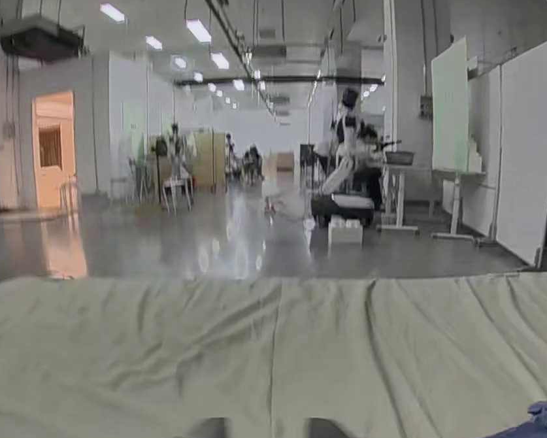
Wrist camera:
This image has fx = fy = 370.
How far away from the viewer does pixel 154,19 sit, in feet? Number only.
21.5
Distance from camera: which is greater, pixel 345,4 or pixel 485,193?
pixel 345,4
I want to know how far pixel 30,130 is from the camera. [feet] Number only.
20.0
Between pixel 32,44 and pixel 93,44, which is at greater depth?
pixel 93,44
